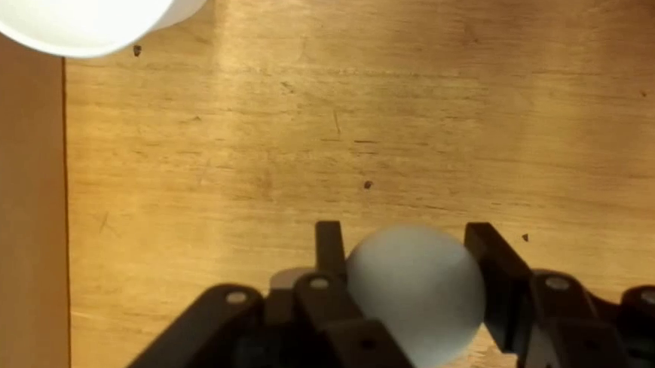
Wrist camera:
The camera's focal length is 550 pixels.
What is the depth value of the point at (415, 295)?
142 mm
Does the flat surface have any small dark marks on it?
Yes, a few.
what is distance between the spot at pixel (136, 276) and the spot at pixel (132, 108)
100 mm
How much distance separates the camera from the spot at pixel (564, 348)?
98 mm
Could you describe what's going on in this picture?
A dark gripper at the bottom of the view has a pale, rounded object between its jaws. Beneath it is a wooden surface with a visible grain and a few small dark marks. Part of a white object with a curved rim shows in the top left corner.
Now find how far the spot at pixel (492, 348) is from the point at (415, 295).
214 mm
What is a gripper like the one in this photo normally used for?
It is used for grasping and moving objects.
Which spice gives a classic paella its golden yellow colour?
Saffron.
